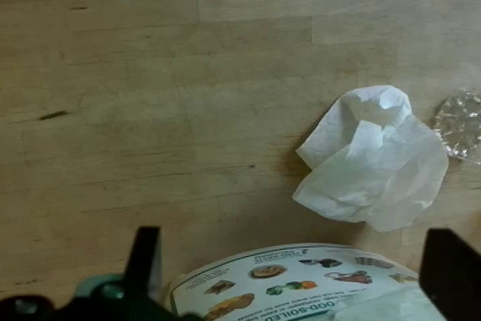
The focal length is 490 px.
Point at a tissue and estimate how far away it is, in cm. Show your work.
Pixel: (372, 153)
Edge pixels: (319, 122), (426, 207)
Size in pixels = √((426 - 319)² + (207 - 122)²) = 137 px
True size ≈ 11.2 cm
Distance = focal length · true size / size in pixels = 490 · 11.2 / 137 = 40.1 cm
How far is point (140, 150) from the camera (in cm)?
38.8
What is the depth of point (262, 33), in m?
0.380
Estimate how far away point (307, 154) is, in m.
0.403
